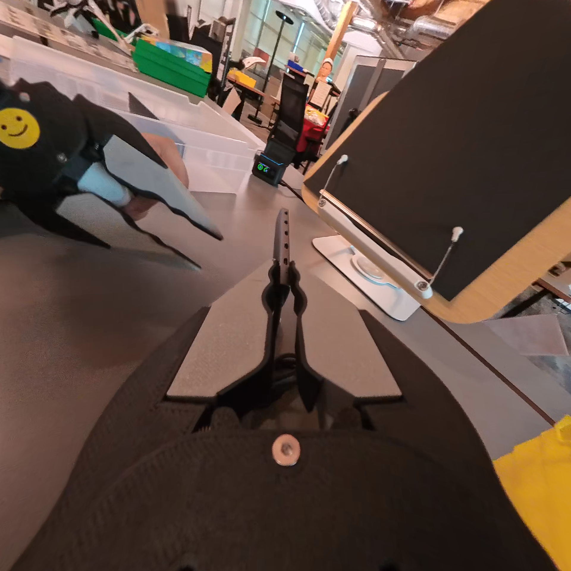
Which object lies further away from the lens, the point at x=519, y=203 or the point at x=167, y=63?
1. the point at x=167, y=63
2. the point at x=519, y=203
1. the point at x=167, y=63
camera to the point at x=253, y=224 distance pls
1. 43.7 cm
2. 23.7 cm
3. 12.8 cm
4. 80.6 cm
1. 43.7 cm
Ranking the point at x=135, y=506 and the point at x=381, y=371 by distance from the camera, which comes out farther?
1. the point at x=381, y=371
2. the point at x=135, y=506
1. the point at x=381, y=371
Next, the distance between the point at x=135, y=506 and the point at x=253, y=224.
1. 42.4 cm
2. 14.6 cm
3. 20.8 cm
4. 29.7 cm
1. 42.4 cm
Estimate how far the point at x=486, y=158 lies from the point at x=381, y=371 in the physical scene.
1. 71.7 cm
2. 232.2 cm
3. 39.9 cm
4. 129.1 cm
3. 39.9 cm
